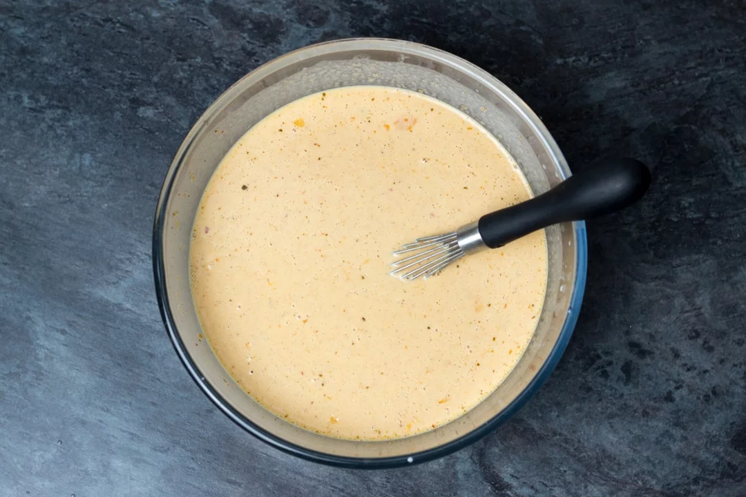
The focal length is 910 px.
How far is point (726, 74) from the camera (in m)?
0.565
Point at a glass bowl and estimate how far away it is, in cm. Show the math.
Location: (344, 74)
Endpoints: (242, 80), (508, 416)
Apparent span = √((508 − 242)² + (416 − 80)²) = 429 px
True span ≈ 24.7 cm
Depth = focal length × true span ÷ apparent span = 910 × 24.7 ÷ 429 = 52.4 cm
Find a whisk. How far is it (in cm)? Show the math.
Location: (530, 217)
Endpoints: (391, 273), (648, 170)
Apparent span = √((648 − 391)² + (273 − 170)²) = 277 px
True span ≈ 14.6 cm
Depth = focal length × true span ÷ apparent span = 910 × 14.6 ÷ 277 = 48.0 cm
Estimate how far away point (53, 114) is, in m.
0.573
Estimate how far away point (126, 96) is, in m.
0.569
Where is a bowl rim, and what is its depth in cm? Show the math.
Location: (322, 455)
Endpoints: (343, 41), (388, 467)
Apparent span = √((388 − 343)² + (467 − 41)²) = 428 px
True span ≈ 23.9 cm
Depth = focal length × true span ÷ apparent span = 910 × 23.9 ÷ 428 = 50.8 cm
